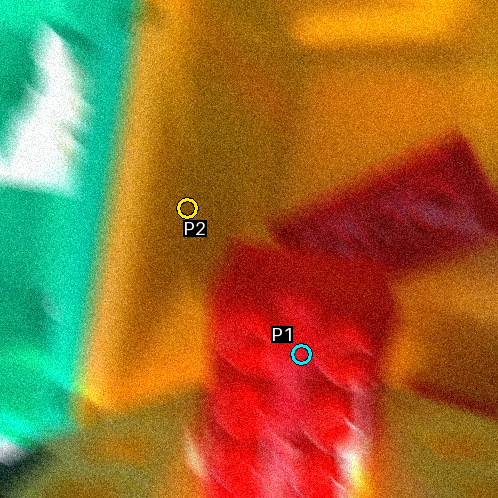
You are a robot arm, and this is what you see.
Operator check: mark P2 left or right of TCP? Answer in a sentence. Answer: For alignment with mark P2, the direction of travel is left.
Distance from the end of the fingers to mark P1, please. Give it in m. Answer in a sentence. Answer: The gap between the jaw tips and mark P1 is about 0.028 m.
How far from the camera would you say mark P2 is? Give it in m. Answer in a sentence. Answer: Seen from the camera, mark P2 lies at a depth of 0.102 m.
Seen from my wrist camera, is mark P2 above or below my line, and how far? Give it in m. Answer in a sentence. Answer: In the gripper frame, the vertical correction needed to align with mark P2 is 0.037 m up.
